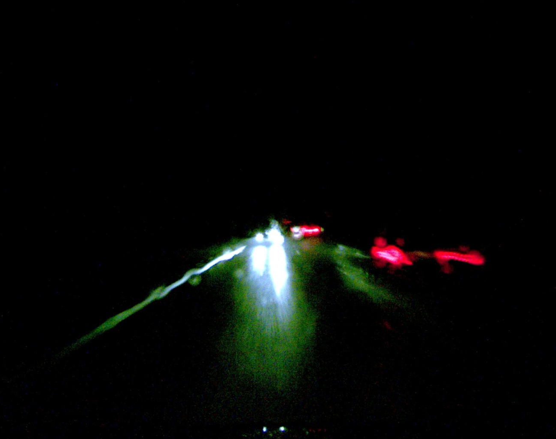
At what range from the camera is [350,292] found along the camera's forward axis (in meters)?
9.33

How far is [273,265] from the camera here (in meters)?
15.9

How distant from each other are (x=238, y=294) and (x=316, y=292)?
6.21 feet

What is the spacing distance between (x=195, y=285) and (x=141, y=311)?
141 inches

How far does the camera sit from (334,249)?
2576cm

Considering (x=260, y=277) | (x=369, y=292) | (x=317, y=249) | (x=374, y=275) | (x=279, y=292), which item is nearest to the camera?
(x=374, y=275)

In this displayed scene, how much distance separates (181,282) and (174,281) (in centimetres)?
25

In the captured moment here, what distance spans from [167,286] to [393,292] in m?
5.66

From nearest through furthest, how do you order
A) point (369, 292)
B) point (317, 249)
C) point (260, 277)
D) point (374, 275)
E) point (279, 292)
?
point (374, 275) < point (369, 292) < point (279, 292) < point (260, 277) < point (317, 249)

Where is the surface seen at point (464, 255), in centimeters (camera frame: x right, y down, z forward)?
(291, 57, 623)

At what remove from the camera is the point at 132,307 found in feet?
24.5

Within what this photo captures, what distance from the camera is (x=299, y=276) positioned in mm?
12357

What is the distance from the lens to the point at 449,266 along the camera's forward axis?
635 cm

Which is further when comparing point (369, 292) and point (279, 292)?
point (279, 292)

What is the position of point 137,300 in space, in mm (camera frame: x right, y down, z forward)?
(-2894, 1667, 7882)

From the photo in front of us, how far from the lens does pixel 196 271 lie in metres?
13.3

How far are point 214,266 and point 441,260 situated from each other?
1147 centimetres

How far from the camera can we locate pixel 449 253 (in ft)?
20.8

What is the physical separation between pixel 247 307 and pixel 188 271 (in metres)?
5.45

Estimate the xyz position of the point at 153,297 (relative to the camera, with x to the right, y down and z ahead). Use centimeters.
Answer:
(-283, 178, 877)

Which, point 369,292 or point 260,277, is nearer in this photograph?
point 369,292

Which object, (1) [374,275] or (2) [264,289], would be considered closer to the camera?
(1) [374,275]

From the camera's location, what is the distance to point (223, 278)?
1259 centimetres
